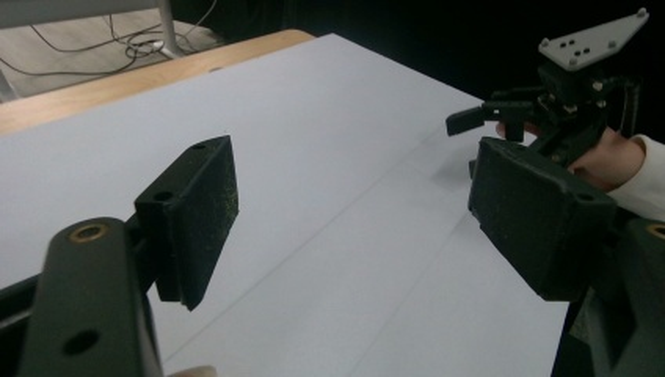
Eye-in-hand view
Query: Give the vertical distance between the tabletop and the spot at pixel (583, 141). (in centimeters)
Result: 9.4 cm
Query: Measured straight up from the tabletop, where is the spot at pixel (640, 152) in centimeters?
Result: 8.7 cm
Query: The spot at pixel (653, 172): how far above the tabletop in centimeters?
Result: 7.6 cm
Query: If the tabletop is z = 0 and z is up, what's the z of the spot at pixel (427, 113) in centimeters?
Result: 0.0 cm
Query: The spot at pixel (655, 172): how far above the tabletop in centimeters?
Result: 7.7 cm
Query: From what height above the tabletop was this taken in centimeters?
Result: 23.2 cm
